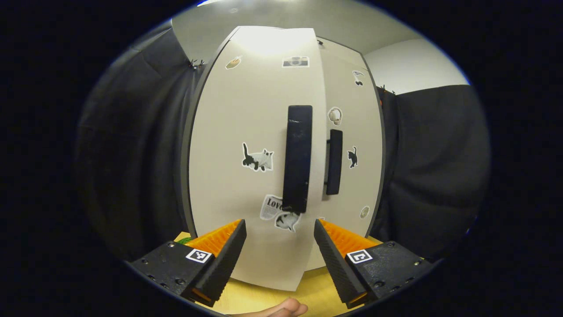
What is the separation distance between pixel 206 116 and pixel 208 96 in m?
0.053

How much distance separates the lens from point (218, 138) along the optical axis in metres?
0.217

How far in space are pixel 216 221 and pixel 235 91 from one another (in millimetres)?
268

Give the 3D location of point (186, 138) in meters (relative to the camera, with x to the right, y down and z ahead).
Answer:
(-0.183, -0.043, 0.225)

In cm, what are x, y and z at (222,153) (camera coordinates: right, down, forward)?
(-9.5, -0.8, 21.5)

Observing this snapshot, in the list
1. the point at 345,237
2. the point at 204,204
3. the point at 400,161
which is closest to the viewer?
the point at 345,237

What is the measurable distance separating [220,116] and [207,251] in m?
0.225

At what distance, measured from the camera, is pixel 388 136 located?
0.882m

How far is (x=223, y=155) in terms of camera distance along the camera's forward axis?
21.5cm

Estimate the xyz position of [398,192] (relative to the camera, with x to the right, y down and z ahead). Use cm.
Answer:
(94.7, 31.7, 80.7)

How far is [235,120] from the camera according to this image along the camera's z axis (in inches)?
8.49

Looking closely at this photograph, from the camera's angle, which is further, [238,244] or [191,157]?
[191,157]

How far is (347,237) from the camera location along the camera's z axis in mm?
99

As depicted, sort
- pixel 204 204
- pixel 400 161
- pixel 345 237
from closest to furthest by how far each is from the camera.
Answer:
pixel 345 237 < pixel 204 204 < pixel 400 161

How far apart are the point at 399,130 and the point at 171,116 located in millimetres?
1687

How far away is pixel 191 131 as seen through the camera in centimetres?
22.5

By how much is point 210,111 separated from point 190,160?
0.110 meters

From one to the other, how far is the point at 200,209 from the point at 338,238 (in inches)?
9.16

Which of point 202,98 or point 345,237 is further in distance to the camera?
point 202,98

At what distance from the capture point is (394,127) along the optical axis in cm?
86.2

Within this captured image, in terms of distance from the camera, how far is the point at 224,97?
22.2 centimetres

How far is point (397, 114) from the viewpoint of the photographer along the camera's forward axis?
0.855m

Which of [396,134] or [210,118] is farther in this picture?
[396,134]
